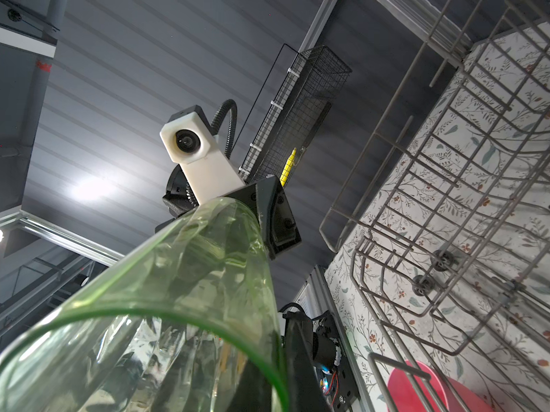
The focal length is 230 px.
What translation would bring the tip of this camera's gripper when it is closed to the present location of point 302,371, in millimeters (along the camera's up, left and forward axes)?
(3, -7, -27)

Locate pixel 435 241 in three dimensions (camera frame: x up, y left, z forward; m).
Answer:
(-0.062, -0.305, 0.435)

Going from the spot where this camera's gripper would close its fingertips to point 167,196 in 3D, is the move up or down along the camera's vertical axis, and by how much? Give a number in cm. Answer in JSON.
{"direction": "up", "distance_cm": 6.0}

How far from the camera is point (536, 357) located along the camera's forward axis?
0.843 ft

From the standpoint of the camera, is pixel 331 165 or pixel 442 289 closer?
pixel 442 289

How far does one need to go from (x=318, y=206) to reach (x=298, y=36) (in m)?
0.461

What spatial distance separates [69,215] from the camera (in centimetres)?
73.7

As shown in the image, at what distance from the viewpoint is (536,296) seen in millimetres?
277

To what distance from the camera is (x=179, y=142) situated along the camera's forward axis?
7.78 inches

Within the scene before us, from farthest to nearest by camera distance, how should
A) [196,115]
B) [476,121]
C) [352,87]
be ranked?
[352,87]
[476,121]
[196,115]

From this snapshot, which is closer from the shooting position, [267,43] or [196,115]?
[196,115]

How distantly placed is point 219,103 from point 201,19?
0.192 meters

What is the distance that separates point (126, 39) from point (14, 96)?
7.570ft

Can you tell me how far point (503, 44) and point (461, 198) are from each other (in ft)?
1.156

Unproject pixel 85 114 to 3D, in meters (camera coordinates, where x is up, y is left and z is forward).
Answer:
(0.240, 0.525, 0.647)

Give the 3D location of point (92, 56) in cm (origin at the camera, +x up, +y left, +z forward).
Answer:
(36.7, 47.5, 60.3)

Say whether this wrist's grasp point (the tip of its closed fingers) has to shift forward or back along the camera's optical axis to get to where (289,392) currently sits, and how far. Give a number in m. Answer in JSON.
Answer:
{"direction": "back", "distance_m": 0.033}

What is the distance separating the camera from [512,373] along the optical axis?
270mm

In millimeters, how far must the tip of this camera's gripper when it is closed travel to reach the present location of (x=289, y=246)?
103

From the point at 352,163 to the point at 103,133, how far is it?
0.737 m

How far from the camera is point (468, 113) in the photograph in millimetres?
491

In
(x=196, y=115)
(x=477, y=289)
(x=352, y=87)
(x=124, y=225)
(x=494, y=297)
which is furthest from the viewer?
(x=124, y=225)

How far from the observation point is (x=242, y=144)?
0.688 metres

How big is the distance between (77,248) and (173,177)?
0.696m

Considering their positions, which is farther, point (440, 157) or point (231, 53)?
point (231, 53)

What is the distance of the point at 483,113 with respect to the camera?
45.6 centimetres

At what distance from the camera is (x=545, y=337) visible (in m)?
0.257
